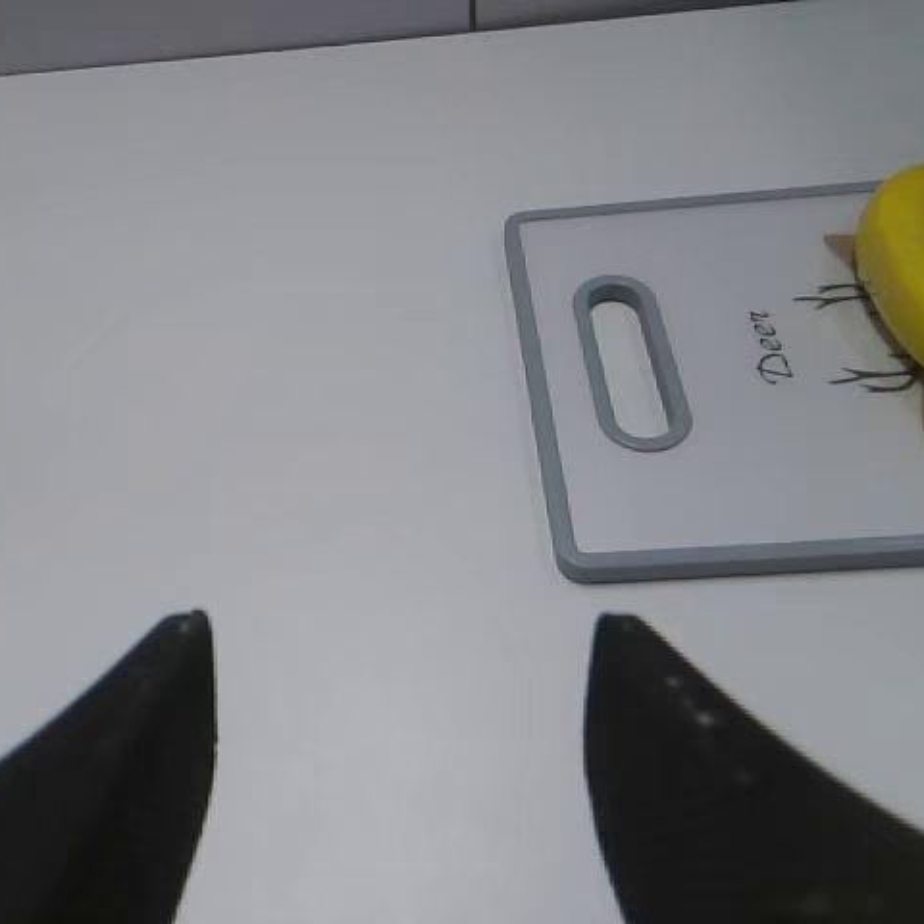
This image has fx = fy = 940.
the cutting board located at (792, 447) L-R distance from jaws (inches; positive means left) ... -6.8
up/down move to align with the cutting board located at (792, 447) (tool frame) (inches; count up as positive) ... -3.1
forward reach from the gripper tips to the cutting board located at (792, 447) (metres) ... 0.272
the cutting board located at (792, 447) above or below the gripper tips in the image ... above
